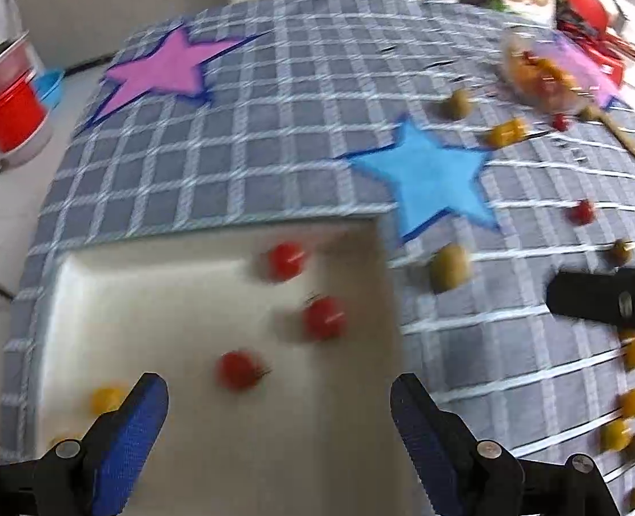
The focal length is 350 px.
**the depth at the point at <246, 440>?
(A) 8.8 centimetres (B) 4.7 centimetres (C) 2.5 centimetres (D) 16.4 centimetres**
(D)

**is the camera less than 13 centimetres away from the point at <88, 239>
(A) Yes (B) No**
(B)

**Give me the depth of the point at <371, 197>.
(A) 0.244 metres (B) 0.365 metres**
(A)

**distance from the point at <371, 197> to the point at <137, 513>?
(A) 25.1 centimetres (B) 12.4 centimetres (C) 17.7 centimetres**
(A)

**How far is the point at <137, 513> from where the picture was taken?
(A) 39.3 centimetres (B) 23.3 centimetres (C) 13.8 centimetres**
(C)

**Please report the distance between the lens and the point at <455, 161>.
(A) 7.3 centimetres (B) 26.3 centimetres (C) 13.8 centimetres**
(B)

